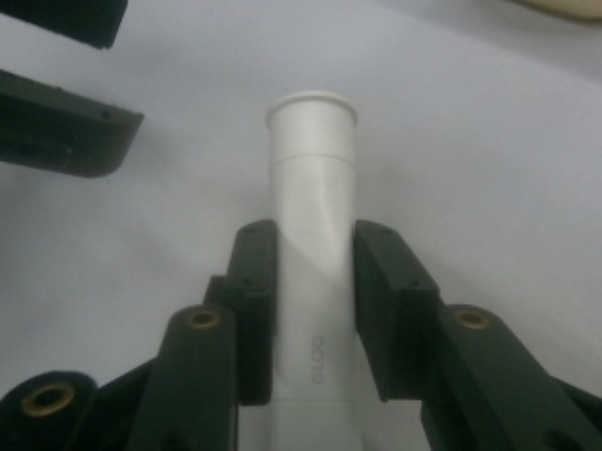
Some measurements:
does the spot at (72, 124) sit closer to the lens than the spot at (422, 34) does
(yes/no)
yes

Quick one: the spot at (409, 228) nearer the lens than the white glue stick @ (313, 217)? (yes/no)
no

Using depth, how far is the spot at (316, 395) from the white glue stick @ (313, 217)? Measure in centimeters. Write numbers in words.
four centimetres

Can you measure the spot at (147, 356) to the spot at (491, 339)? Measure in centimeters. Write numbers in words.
ten centimetres

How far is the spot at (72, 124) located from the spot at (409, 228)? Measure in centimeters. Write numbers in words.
eleven centimetres

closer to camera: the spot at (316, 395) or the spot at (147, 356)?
the spot at (316, 395)

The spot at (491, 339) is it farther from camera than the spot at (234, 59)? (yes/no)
no

